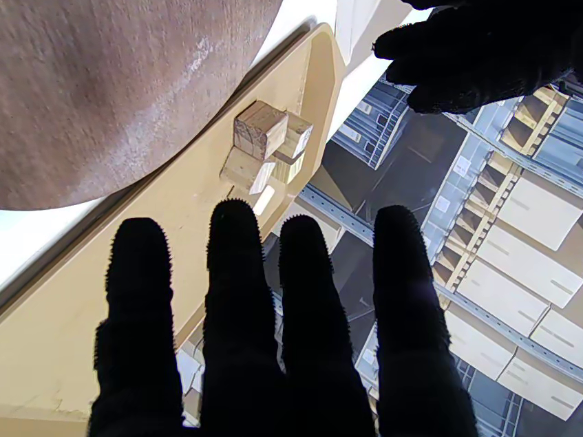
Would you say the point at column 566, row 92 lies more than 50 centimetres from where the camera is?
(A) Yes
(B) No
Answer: (A) Yes
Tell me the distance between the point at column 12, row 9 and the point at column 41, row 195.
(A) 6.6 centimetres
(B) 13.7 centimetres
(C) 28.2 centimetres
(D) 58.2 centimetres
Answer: (A) 6.6 centimetres
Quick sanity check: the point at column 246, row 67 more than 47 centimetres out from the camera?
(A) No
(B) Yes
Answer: (A) No
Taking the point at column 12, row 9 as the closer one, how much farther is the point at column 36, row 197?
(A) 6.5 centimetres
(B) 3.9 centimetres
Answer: (B) 3.9 centimetres
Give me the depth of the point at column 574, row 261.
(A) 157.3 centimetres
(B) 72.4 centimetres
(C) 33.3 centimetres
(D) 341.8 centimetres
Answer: (B) 72.4 centimetres
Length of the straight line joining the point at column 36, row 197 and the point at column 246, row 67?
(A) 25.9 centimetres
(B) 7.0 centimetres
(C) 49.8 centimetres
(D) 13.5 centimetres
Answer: (D) 13.5 centimetres
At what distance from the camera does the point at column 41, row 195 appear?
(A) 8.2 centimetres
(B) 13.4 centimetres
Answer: (B) 13.4 centimetres
